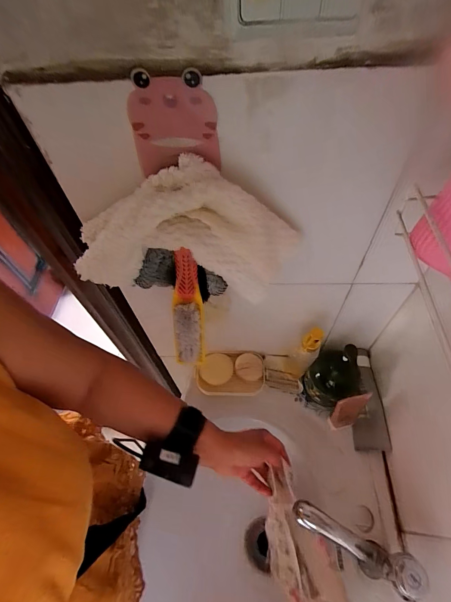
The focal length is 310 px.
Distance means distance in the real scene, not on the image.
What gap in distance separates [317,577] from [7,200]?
2.081ft

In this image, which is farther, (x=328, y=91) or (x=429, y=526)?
(x=429, y=526)

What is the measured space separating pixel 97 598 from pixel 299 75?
0.493 metres

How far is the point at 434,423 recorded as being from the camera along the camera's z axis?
1.445 ft

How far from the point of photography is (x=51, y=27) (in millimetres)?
217

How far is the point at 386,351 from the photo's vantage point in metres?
0.517

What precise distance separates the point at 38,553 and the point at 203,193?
11.59 inches

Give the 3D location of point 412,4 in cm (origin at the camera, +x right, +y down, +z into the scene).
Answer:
(11.8, -18.8, 19.4)

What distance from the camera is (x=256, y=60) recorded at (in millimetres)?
223

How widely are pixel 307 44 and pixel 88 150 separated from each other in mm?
194

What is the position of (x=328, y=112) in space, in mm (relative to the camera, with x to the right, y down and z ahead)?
(84, -154, 251)

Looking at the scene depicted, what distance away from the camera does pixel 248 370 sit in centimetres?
59.0

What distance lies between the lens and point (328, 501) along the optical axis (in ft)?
1.616

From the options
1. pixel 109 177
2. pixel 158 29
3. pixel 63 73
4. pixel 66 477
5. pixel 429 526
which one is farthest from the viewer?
pixel 429 526

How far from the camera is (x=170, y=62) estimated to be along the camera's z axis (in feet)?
0.740

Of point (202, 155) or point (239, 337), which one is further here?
point (239, 337)

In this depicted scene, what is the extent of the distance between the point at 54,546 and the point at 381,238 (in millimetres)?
415

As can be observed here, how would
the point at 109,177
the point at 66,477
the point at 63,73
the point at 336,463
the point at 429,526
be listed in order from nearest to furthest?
the point at 63,73 < the point at 66,477 < the point at 109,177 < the point at 429,526 < the point at 336,463

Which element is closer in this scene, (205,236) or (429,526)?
(205,236)

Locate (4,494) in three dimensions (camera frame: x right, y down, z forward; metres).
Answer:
(-0.149, 0.131, 0.208)

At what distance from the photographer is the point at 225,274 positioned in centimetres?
29.1

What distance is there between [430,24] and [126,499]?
0.579 metres

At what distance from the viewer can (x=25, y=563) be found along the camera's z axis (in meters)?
0.209
